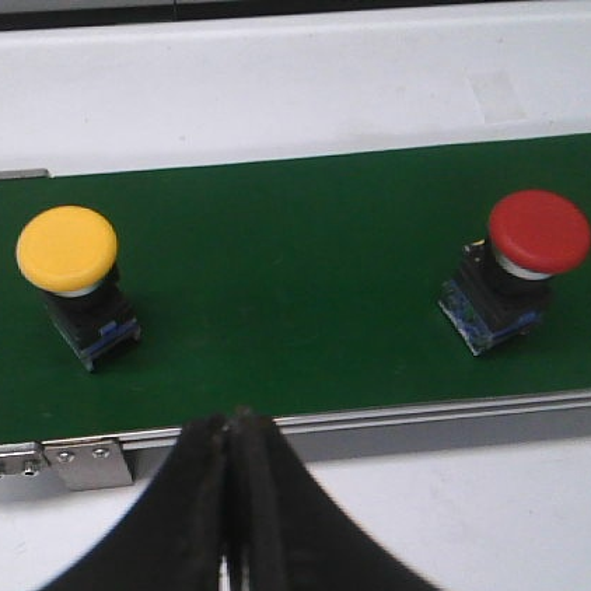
[request] If the image were flipped top-to-bottom, would the yellow button at (66, 248) lie to the left or right of the red button at (539, 230)?
[a] left [b] right
[reply] [a]
[request] To give the red button at (539, 230) more sideways clearance from the yellow button at (66, 248), which way should the red button at (539, 230) be slid in the image, right or left?
[a] right [b] left
[reply] [a]
